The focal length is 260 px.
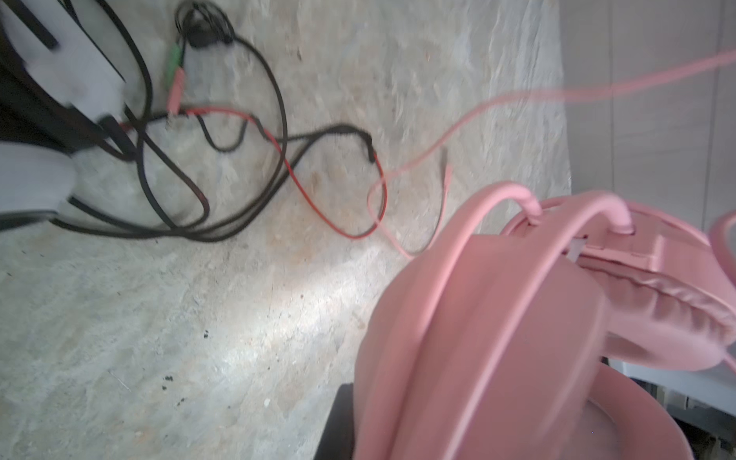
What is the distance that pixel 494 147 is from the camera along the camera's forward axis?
1.495 ft

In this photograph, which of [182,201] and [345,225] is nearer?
[182,201]

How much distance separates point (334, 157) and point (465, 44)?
26.2 cm

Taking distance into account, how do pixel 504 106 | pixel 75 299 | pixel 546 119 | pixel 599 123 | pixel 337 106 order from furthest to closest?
pixel 599 123, pixel 546 119, pixel 504 106, pixel 337 106, pixel 75 299

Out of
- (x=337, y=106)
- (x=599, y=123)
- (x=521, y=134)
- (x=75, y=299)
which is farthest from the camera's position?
(x=599, y=123)

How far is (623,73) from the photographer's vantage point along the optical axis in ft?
1.769

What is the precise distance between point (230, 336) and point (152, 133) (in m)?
0.188

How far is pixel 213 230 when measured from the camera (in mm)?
244

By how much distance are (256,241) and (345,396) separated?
21.7 cm

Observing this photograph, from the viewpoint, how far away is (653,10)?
0.488 meters

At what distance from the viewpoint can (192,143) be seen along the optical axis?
231 mm

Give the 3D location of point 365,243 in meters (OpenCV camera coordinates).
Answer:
(-0.005, 0.018, 0.336)

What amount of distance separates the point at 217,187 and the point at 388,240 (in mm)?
208

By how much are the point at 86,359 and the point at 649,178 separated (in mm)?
891

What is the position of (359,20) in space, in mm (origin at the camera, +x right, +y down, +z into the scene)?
(-11, -219, 309)

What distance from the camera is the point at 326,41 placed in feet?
0.954

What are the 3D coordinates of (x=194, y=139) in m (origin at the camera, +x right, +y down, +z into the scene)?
(-0.156, -0.075, 0.231)

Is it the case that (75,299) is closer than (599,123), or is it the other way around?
(75,299)

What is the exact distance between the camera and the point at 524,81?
1.577 feet

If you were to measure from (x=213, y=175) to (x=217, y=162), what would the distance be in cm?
1.3

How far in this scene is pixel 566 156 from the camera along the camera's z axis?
583 mm

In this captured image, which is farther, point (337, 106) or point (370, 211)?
point (370, 211)

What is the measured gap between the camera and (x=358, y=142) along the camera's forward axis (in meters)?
0.320
